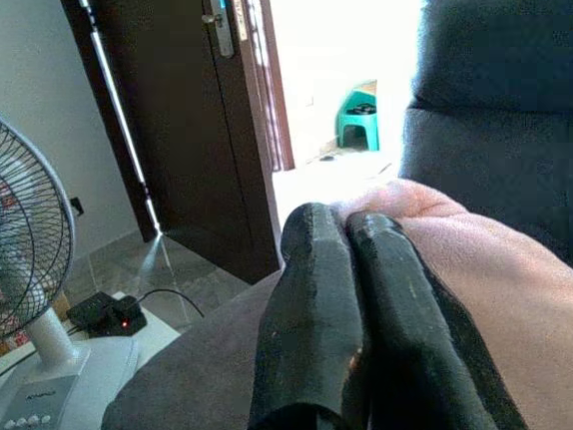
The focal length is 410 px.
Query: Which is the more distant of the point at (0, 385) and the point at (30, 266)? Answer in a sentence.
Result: The point at (0, 385), it's more distant.
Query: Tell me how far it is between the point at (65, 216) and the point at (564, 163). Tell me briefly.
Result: roughly 67.1 centimeters
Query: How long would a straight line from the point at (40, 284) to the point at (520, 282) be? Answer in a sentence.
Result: I get 59.7 centimeters.
